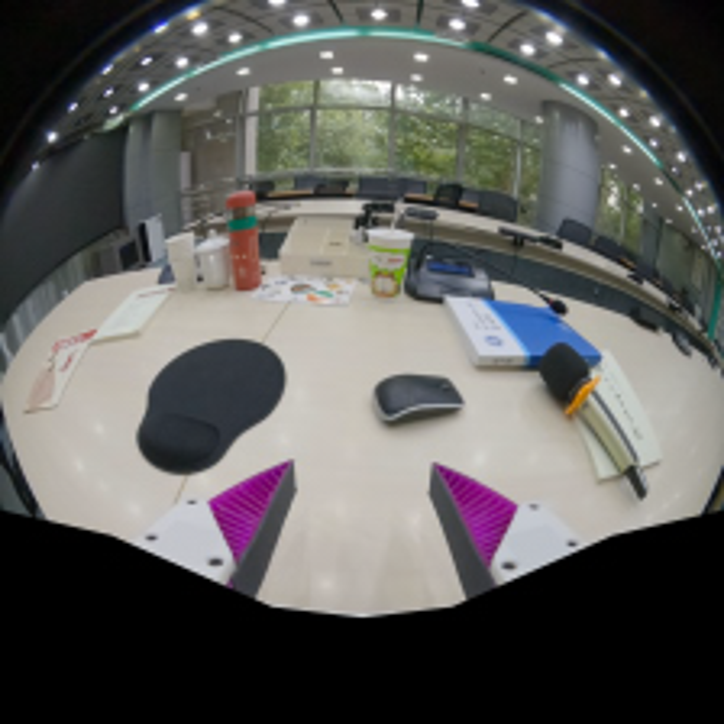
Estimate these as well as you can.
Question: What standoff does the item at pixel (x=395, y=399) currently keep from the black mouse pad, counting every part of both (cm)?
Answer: 11.1

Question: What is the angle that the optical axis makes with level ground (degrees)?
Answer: 38

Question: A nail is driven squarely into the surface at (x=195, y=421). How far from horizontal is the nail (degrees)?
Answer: 78

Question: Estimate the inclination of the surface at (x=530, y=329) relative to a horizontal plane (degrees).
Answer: 2

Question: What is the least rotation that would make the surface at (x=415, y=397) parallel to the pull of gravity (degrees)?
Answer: 85

